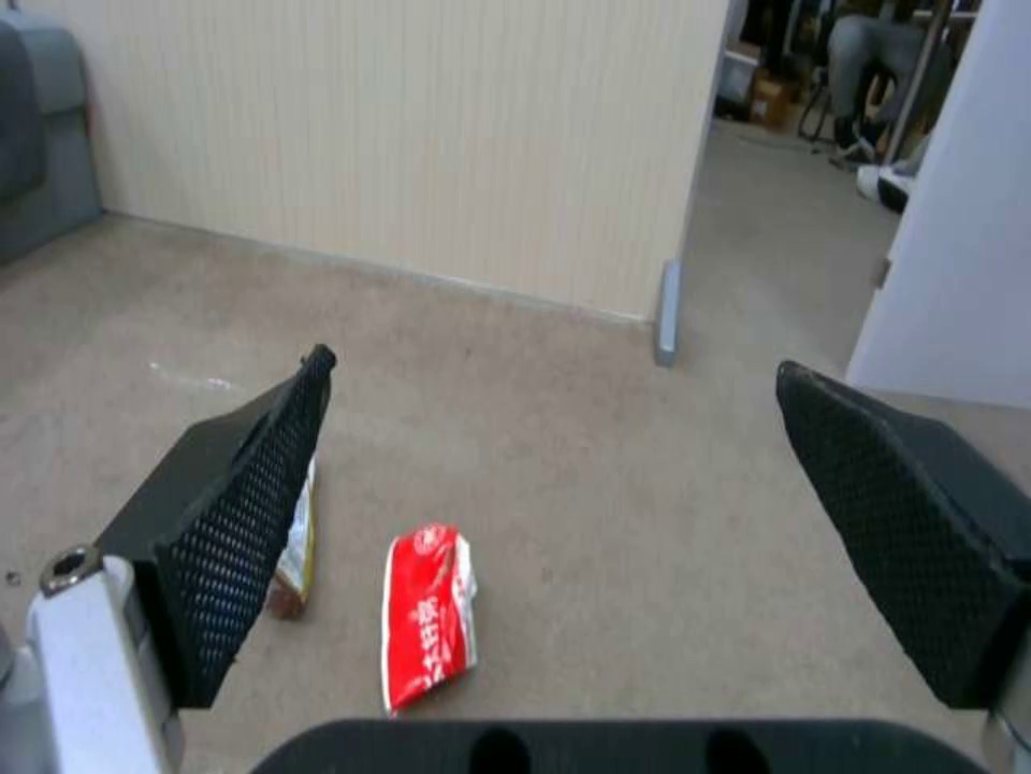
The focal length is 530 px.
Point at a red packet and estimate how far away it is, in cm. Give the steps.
Position in the image: (429, 616)
Opposite edges: (381, 619), (474, 619)
Size in the image = 474 − 381 = 93 px
Real size ≈ 9.4 cm
Depth = focal length × real size ÷ size in the image = 530 × 9.4 ÷ 93 = 53.6 cm
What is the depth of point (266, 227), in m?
1.128
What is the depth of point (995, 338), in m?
0.998
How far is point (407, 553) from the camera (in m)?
0.567
